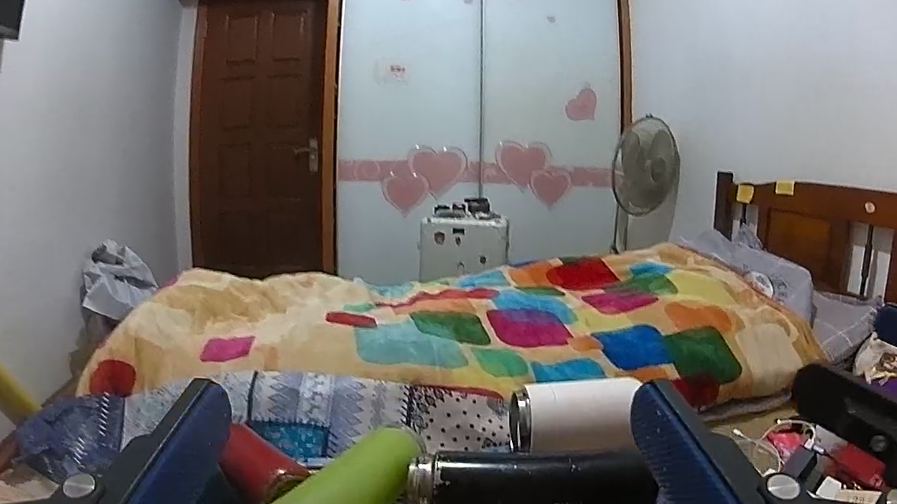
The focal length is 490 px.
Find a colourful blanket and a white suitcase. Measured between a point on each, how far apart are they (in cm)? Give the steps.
Colourful blanket: at (661, 310), depth ≈ 100.7 cm
White suitcase: at (460, 239), depth ≈ 196.8 cm
Difference across the image ≈ 44.0 cm
Depth difference = 196.8 - 100.7 = 96.1 cm
Distance = √(difference across the image² + depth difference²) = √(44.0² + 96.1²) = 105.7 cm
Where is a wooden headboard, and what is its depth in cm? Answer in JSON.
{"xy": [796, 222], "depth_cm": 125.2}
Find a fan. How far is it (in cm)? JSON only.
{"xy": [648, 161], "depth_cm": 187.4}
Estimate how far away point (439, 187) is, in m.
2.320
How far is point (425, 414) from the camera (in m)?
0.676
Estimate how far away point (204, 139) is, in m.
2.679
